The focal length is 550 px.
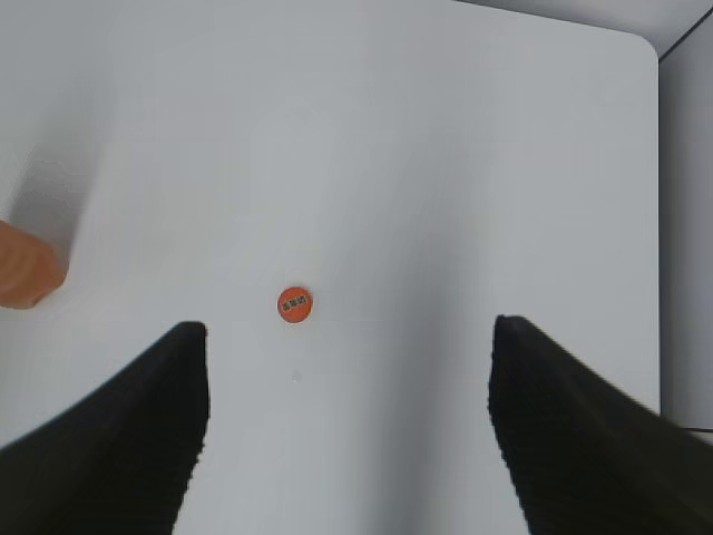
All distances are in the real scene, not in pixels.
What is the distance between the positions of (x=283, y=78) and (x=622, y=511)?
0.502 meters

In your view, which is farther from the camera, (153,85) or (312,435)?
(153,85)

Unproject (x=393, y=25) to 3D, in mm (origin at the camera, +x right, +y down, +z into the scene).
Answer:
(34, -218, 540)

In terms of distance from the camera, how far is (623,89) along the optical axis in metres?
0.538

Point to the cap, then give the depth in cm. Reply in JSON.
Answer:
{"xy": [294, 303], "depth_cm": 46.2}

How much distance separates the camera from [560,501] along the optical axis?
0.291ft

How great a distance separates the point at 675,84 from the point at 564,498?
0.603 m

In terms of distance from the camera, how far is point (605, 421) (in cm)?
7.9

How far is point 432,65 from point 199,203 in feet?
0.845

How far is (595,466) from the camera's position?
0.076 m

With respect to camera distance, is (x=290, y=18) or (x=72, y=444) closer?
(x=72, y=444)

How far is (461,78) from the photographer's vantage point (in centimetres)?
53.1

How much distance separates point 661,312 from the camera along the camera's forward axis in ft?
1.733

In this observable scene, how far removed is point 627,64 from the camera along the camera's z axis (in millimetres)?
547

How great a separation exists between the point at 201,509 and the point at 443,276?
0.274m

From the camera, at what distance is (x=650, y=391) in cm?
47.5

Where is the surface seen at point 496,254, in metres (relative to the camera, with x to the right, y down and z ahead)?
(0.124, 0.007, 0.494)

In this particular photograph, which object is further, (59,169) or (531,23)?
(531,23)
